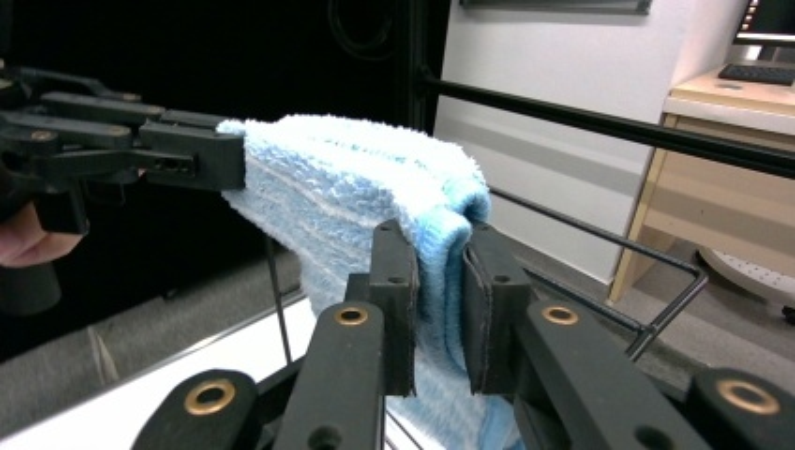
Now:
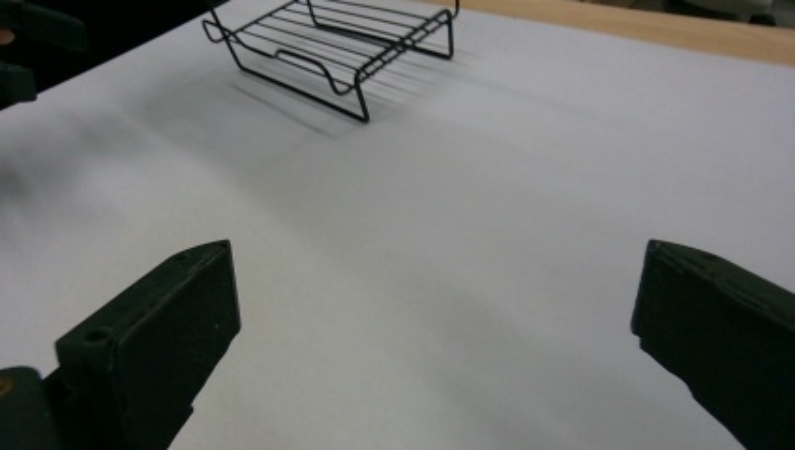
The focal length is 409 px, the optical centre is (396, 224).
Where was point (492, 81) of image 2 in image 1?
out of view
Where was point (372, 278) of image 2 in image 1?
out of view
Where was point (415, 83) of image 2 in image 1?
out of view
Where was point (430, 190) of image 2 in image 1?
out of view
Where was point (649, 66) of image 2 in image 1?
out of view
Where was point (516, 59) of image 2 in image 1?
out of view
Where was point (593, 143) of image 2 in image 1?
out of view
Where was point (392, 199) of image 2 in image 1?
out of view
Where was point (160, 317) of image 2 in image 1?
on the gripper
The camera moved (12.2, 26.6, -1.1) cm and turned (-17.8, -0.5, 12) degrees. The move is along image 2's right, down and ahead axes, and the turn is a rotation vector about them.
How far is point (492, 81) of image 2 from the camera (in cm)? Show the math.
Match in image 1: out of view, so can't triangulate
Depth by eye ~ 32.6 cm
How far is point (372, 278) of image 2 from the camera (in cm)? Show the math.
Match in image 1: out of view, so can't triangulate
Depth by eye ~ 22.0 cm
